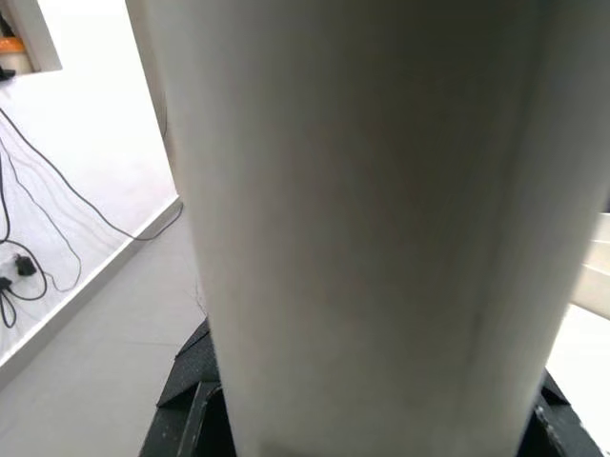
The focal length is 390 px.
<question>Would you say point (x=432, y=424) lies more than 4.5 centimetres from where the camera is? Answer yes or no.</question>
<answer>yes</answer>
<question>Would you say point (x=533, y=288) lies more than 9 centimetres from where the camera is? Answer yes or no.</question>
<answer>no</answer>
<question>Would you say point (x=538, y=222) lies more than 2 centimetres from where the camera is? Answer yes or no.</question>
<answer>yes</answer>
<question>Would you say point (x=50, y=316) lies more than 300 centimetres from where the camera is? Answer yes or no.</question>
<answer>no</answer>
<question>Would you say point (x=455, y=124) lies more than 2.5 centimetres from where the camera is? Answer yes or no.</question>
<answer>yes</answer>
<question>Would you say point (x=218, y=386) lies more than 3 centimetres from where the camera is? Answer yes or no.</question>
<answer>yes</answer>
